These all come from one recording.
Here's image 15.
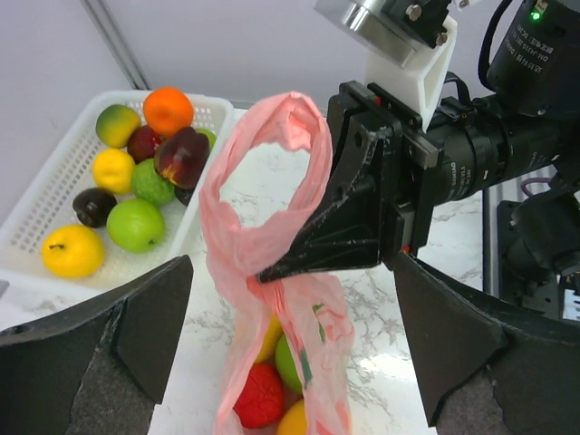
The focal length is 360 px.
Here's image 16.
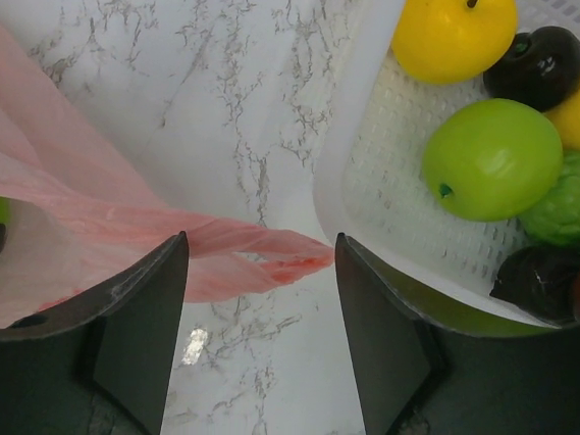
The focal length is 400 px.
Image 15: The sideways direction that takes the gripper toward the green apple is left.
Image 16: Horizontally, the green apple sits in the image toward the right.
